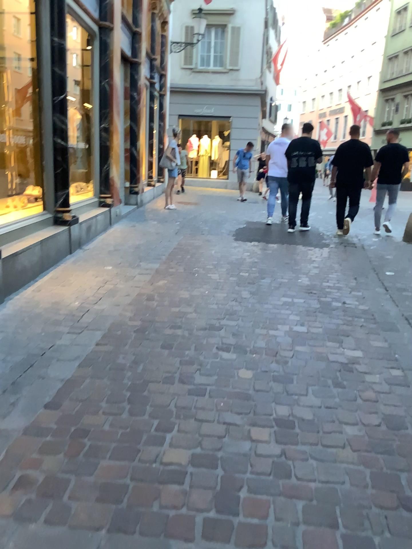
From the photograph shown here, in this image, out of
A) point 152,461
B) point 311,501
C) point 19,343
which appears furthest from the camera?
point 19,343

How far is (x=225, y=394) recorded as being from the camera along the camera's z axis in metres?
2.40

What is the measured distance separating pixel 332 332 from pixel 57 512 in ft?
7.50

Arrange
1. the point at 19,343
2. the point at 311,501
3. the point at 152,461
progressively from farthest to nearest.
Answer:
the point at 19,343 > the point at 152,461 > the point at 311,501

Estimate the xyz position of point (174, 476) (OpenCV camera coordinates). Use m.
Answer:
(-0.12, 0.81, 1.77)

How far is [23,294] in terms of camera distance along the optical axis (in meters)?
3.94

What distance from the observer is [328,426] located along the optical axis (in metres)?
2.15

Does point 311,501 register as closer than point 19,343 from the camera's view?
Yes

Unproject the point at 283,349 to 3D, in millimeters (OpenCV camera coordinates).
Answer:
(513, 533, 2998)

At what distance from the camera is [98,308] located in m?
3.68

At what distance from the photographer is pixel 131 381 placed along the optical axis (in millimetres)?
2523

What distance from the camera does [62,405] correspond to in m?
2.28

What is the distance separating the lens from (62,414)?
7.21ft

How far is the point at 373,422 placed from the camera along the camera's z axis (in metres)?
2.21

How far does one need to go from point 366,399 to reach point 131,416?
1.24 metres

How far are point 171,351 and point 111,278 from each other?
184 centimetres

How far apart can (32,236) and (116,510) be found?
3618 mm

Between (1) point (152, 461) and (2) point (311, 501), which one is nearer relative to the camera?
(2) point (311, 501)

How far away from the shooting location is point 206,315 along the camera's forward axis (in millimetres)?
3588

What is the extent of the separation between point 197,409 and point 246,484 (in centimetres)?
55

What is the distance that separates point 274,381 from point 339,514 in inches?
38.6

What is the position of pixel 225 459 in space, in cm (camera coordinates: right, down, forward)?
(8, 79, 189)
